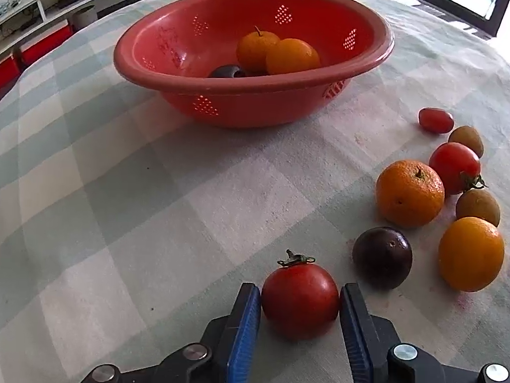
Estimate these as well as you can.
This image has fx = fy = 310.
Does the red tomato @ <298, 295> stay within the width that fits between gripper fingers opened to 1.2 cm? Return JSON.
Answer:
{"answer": false}
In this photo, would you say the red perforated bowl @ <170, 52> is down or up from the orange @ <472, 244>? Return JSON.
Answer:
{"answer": "up"}
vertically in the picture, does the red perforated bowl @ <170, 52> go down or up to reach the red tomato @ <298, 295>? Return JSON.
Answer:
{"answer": "down"}
